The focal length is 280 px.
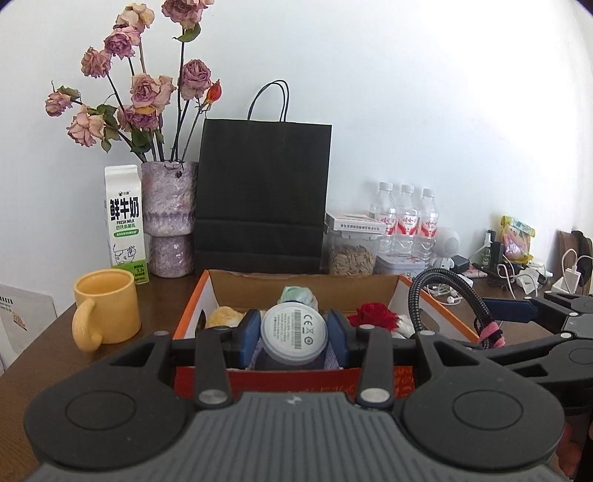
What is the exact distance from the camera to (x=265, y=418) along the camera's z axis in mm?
52

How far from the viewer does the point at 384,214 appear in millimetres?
628

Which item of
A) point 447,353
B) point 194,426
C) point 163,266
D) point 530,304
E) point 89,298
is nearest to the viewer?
point 194,426

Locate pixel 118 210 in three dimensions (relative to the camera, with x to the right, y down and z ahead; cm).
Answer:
(-32.7, -6.9, 43.2)

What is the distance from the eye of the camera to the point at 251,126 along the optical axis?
1.630 feet

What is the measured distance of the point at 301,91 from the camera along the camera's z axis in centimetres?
57.5

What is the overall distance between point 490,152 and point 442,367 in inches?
34.61

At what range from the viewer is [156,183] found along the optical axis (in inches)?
18.71

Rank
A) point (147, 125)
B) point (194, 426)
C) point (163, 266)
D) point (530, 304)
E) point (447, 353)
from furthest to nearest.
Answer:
point (163, 266) → point (147, 125) → point (530, 304) → point (447, 353) → point (194, 426)

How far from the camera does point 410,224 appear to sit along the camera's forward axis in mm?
634

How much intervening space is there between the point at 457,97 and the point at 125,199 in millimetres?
869

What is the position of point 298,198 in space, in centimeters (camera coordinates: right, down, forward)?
(0.7, -9.3, 52.6)

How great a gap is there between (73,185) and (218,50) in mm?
518

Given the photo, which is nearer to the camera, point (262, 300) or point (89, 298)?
point (89, 298)

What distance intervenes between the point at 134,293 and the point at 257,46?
0.596 meters

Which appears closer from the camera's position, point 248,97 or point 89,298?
point 89,298

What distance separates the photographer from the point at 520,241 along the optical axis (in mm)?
714

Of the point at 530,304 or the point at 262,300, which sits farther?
the point at 262,300

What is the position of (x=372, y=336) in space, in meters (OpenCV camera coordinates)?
(0.028, 0.033, 0.096)

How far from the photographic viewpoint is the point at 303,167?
51.2 centimetres

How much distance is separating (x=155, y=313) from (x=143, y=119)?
327 mm

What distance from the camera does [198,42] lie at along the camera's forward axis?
50.9 centimetres

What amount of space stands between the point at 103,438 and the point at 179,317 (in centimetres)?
39.8
